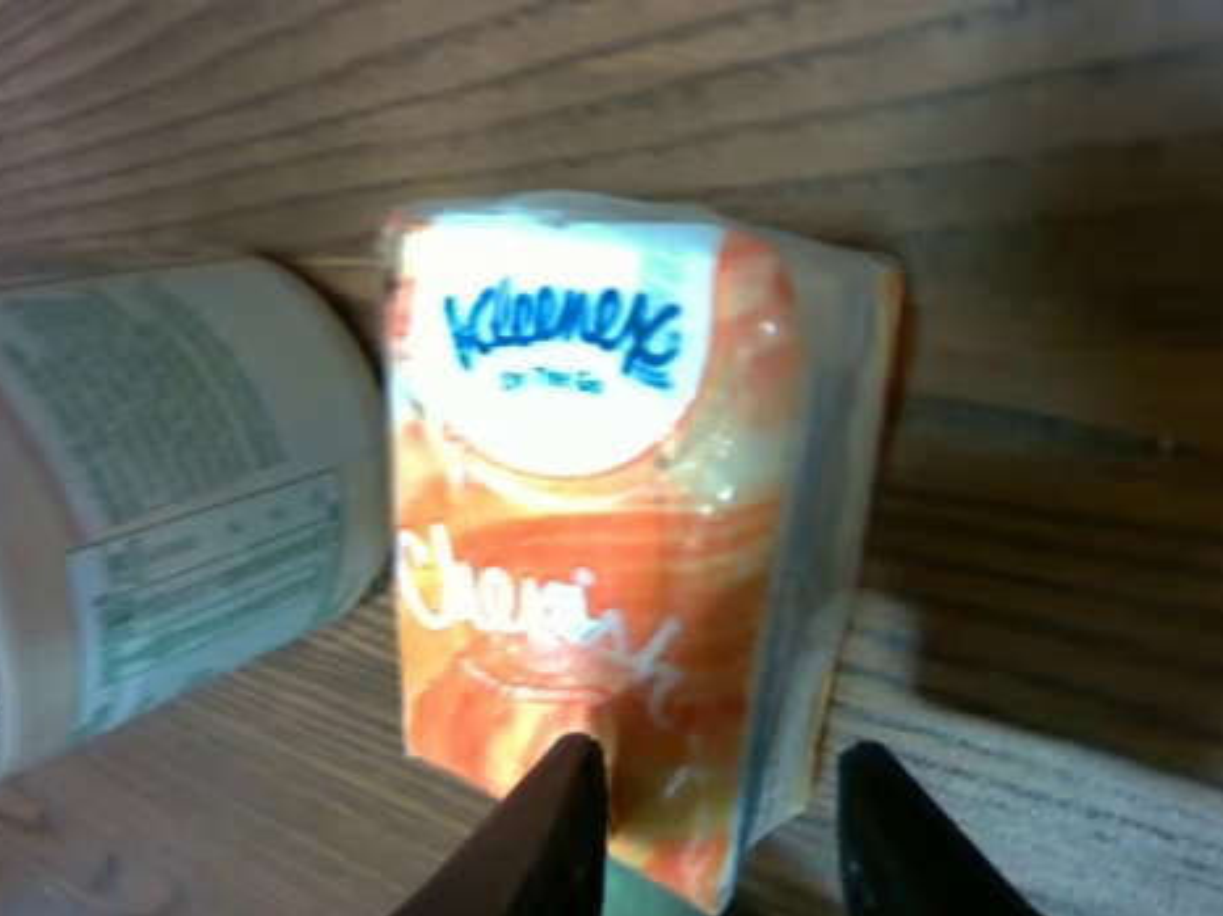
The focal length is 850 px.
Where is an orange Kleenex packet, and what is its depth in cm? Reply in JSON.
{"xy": [641, 345], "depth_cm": 7.9}
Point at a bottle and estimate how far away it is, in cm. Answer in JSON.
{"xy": [145, 486], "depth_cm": 10.1}
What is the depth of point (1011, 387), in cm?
9.2
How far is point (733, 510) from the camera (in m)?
0.081
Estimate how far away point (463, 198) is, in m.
0.120
